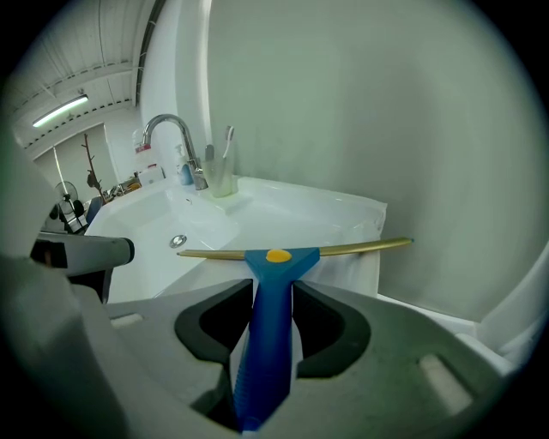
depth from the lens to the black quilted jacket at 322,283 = Not visible
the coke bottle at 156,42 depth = No coke bottle visible
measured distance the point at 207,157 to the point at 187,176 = 18.3 cm
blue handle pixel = 270,316
